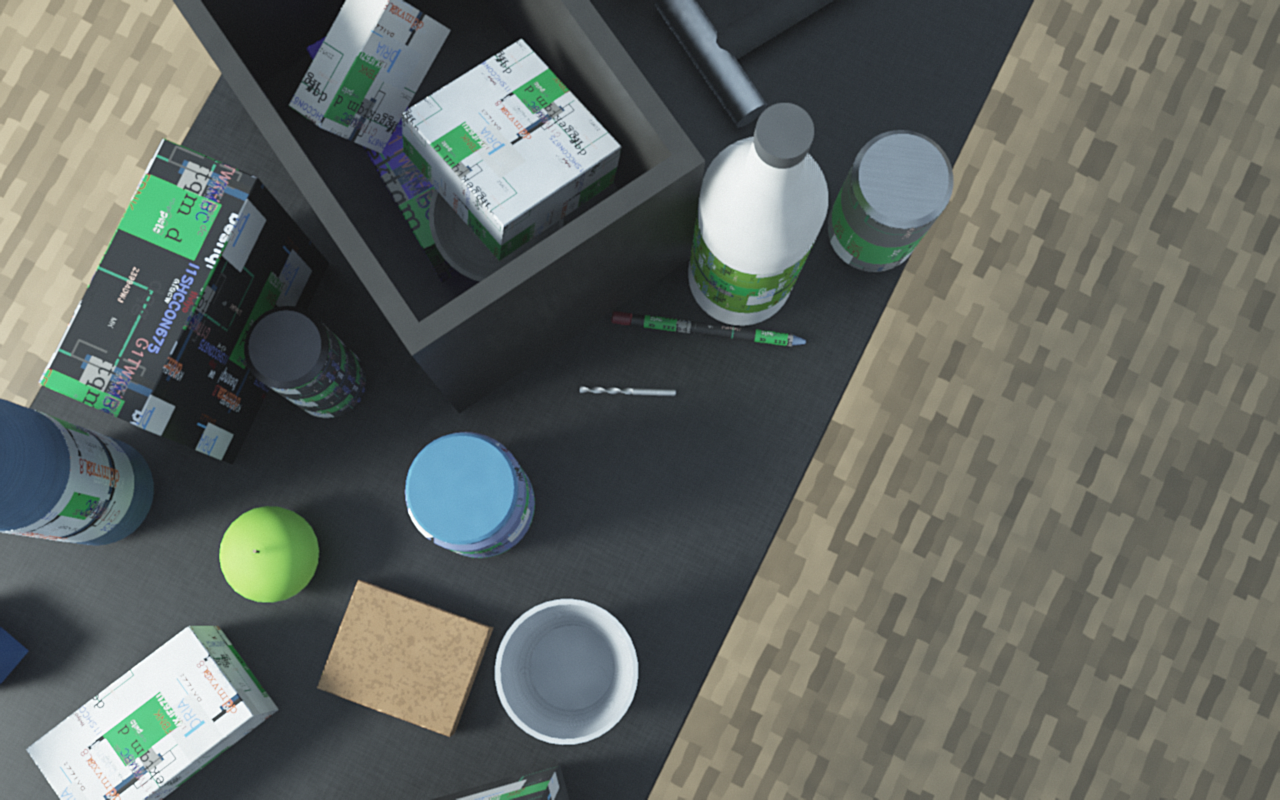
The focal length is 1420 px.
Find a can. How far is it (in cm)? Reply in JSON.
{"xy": [889, 200], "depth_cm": 91.0}
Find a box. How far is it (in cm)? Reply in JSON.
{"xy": [405, 658], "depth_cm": 96.0}
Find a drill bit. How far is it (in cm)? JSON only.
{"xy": [630, 391], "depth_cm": 101.0}
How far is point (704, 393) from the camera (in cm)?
101.3
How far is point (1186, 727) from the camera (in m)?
1.795
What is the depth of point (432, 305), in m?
1.019
